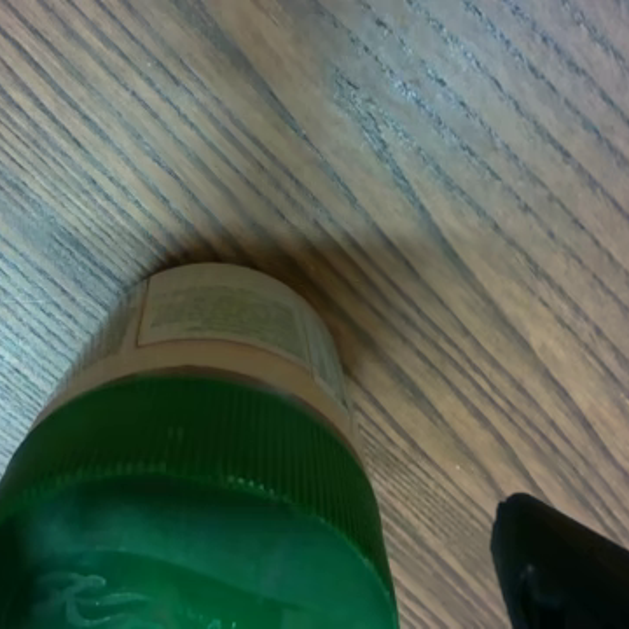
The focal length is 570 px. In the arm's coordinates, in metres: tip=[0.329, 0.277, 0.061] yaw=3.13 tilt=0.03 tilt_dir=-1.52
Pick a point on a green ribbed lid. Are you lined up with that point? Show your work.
Green ribbed lid: pixel (191, 507)
Going straight down, the gripper lands at: (243, 520)
Offset right in the image ≈ -0.007 m
Offset up in the image ≈ 0.017 m
Image right, in the arm's axes = (cos(yaw), sin(yaw)) = (cos(3.13), sin(3.13)) = (-1.000, 0.012)
Image up, in the arm's axes = (-sin(yaw), cos(yaw)) = (-0.012, -1.000)
Move = offset right · image right + offset up · image up = -0.007 · (-1.000, 0.012) + 0.017 · (-0.012, -1.000) = (0.007, -0.017) m
Goal = tip + move = (0.329, 0.277) + (0.007, -0.017) = (0.336, 0.260) m
Distance to move = √(0.007² + (-0.017)²) = 0.018 m
Lined up (within 0.02 m)? 0.018 < 0.02, so yes
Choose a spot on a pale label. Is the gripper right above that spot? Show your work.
Pale label: pixel (224, 315)
Going straight down, the gripper lands at: (243, 520)
Offset right in the image ≈ -0.004 m
Offset up in the image ≈ 0.024 m
Image right, in the arm's axes = (cos(yaw), sin(yaw)) = (cos(3.13), sin(3.13)) = (-1.000, 0.012)
Image up, in the arm's axes = (-sin(yaw), cos(yaw)) = (-0.012, -1.000)
Move = offset right · image right + offset up · image up = -0.004 · (-1.000, 0.012) + 0.024 · (-0.012, -1.000) = (0.004, -0.024) m
Goal = tip + move = (0.329, 0.277) + (0.004, -0.024) = (0.333, 0.253) m
Distance to move = √(0.004² + (-0.024)²) = 0.024 m
Lined up (within 0.02 m)? 0.024 ≥ 0.02, so no
